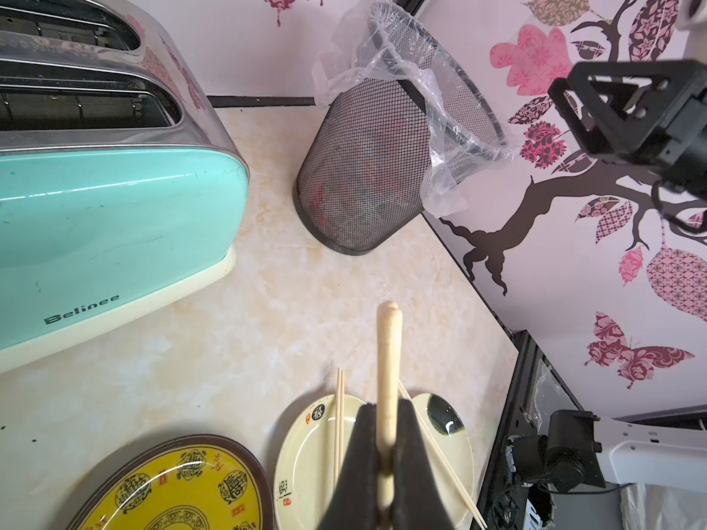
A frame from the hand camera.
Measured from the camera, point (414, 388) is 0.467 m away.
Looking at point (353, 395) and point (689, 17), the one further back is point (353, 395).
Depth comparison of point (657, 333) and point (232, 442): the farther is point (657, 333).
